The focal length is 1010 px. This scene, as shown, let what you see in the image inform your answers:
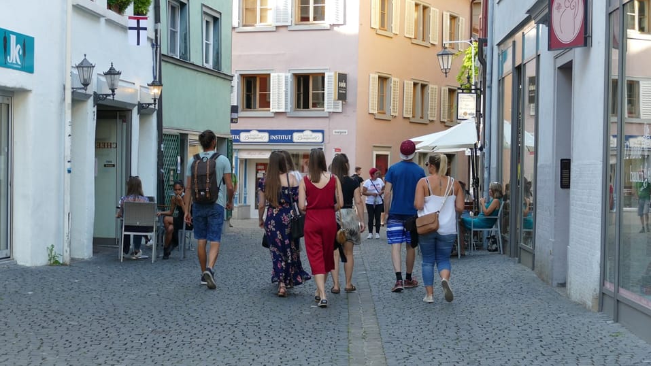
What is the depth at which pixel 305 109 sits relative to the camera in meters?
38.8

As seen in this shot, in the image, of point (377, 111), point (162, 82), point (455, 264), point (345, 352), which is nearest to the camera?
point (345, 352)

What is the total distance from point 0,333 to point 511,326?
455 cm

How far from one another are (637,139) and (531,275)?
5.32m

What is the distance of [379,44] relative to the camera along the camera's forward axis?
3922 cm

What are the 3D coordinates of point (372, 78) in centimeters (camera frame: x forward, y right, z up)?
(3859, 180, 400)

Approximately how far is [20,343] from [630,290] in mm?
5338

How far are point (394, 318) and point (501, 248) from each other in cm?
807

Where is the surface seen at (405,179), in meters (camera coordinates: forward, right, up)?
(12.43, 0.99, 0.04)

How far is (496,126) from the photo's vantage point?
19.3 m

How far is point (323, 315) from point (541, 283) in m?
4.14

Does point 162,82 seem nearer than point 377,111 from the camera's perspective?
Yes

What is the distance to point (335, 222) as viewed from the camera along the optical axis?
1137 centimetres

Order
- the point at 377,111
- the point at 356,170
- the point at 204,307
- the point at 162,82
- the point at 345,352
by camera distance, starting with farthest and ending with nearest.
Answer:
the point at 377,111, the point at 356,170, the point at 162,82, the point at 204,307, the point at 345,352

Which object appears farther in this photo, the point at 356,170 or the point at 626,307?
the point at 356,170

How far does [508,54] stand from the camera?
1812 centimetres

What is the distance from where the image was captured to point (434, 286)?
1288cm

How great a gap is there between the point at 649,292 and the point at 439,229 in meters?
3.04

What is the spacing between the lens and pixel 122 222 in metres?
15.7

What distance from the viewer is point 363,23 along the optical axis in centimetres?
3812

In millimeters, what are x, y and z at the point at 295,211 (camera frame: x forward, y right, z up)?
(11672, -347, -335)

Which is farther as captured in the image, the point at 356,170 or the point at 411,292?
the point at 356,170

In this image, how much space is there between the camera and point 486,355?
7.87 metres
